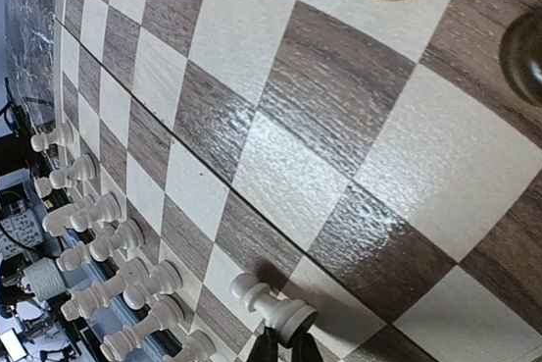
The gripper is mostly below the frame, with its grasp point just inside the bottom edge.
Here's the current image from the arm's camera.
> Am I, at my fingertips, closer than 40 millimetres to the white pawn at (285, 315)?
a. Yes
b. No
a
